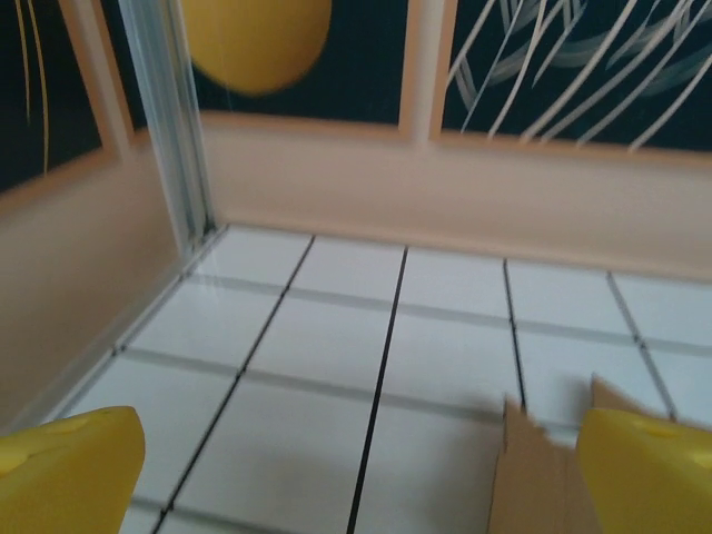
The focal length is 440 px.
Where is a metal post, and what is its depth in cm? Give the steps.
Location: (167, 122)
Endpoints: (149, 130), (198, 119)
Size in the image = sqrt((198 - 149)^2 + (130 - 119)^2) = 50 px
Real size ≈ 5.1 cm
Distance = focal length * real size / size in the image = 440 * 5.1 / 50 = 44.9 cm
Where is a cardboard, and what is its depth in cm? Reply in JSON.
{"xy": [545, 478], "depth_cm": 24.9}
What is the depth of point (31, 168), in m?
0.322
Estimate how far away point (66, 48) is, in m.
0.339
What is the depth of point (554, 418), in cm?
29.0
